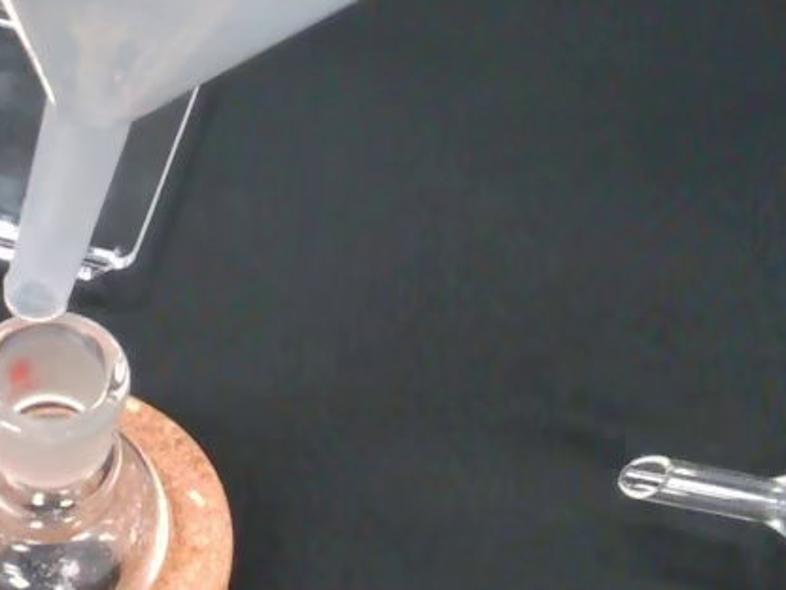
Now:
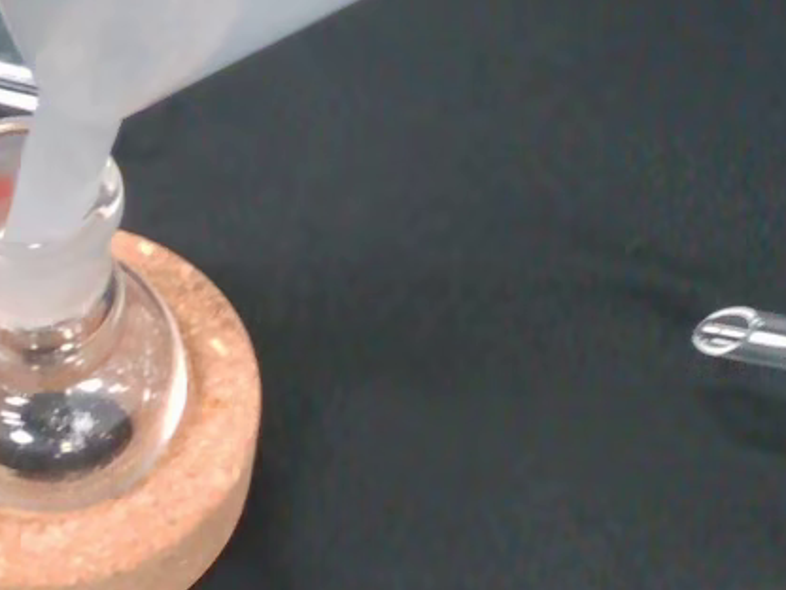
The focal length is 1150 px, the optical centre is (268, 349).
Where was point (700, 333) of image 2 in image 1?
[624, 478]
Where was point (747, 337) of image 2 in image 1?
[665, 483]
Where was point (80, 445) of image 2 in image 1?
[71, 589]
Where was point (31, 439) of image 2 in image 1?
[29, 585]
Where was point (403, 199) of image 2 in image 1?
[361, 350]
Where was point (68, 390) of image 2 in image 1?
[67, 541]
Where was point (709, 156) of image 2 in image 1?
[633, 310]
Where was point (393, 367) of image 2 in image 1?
[352, 507]
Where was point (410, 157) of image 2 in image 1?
[368, 311]
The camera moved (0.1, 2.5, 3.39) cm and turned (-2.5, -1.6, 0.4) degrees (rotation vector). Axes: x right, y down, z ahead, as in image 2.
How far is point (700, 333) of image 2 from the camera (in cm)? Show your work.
Same point in image 1: (624, 478)
Lens distortion: small
Without the rotation = (624, 478) rotated by (2.5, 1.6, -0.4) degrees = (659, 426)
Parallax in y = 426 - 333 = 93 px
Pixels from centre = 426 - 349 = 77 px
Depth = (focal length × move down - pixels from centre × move ahead) / parallax = (1150 × 2.5 - 77 × 3.39) / 93 = (2875 - 261.03) / 93 = 2613.97 / 93 = 28.1 cm
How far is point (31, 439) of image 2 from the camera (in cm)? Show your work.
Same point in image 1: (29, 585)
Lens distortion: small
Without the rotation = (29, 585) rotated by (2.5, 1.6, -0.4) degrees = (66, 534)
Parallax in y = 534 - 439 = 95 px
Pixels from centre = 534 - 349 = 185 px
Depth = (focal length × move down - pixels from centre × move ahead) / parallax = (1150 × 2.5 - 185 × 3.39) / 95 = (2875 - 627.15) / 95 = 2247.85 / 95 = 23.7 cm
